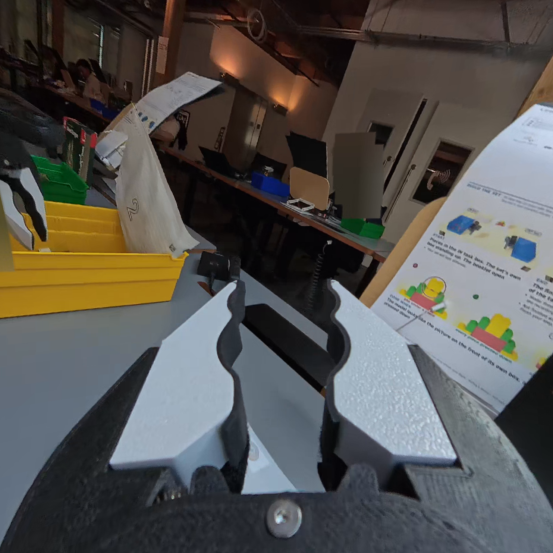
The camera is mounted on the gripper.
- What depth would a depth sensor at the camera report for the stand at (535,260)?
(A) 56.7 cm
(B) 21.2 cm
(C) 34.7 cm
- C
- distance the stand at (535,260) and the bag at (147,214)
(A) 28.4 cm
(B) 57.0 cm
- B
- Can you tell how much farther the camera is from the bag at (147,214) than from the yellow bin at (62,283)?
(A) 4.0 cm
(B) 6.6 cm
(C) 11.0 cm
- C
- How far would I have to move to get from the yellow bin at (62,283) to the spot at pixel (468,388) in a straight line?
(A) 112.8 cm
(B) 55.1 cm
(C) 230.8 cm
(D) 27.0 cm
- B
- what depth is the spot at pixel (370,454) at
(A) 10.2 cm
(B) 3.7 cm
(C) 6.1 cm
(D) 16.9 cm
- C
